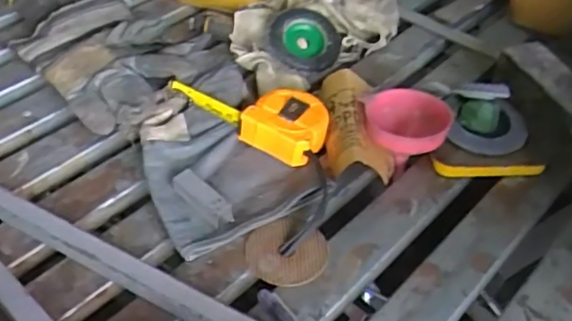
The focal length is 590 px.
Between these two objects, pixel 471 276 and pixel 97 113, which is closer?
pixel 471 276

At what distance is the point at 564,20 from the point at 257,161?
0.43 meters

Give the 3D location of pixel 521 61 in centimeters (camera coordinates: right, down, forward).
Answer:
(25.3, -10.6, 63.6)

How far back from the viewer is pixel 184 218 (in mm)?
539

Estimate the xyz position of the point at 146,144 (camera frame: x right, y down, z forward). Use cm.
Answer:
(-13.8, -1.6, 58.7)

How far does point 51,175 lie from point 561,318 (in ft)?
1.60

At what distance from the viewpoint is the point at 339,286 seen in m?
0.50

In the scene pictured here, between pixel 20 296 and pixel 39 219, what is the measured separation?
7.7cm

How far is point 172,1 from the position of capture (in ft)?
2.71

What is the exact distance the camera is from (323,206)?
559mm

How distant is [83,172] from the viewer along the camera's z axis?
0.61m

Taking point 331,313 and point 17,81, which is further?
point 17,81

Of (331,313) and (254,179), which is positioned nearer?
(331,313)

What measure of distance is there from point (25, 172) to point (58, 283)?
0.15 meters

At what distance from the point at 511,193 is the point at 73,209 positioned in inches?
16.47

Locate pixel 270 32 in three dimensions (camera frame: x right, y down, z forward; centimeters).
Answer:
(-1.8, -15.2, 70.5)

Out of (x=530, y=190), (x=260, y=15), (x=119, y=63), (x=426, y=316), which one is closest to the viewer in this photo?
(x=426, y=316)

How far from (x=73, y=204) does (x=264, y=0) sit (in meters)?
0.38

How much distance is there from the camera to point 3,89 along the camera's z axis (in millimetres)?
681

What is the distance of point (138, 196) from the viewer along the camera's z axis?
58.1 cm

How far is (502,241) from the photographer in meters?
0.54

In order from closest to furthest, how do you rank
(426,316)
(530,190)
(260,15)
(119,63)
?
1. (426,316)
2. (530,190)
3. (119,63)
4. (260,15)

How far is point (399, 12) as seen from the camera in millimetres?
791
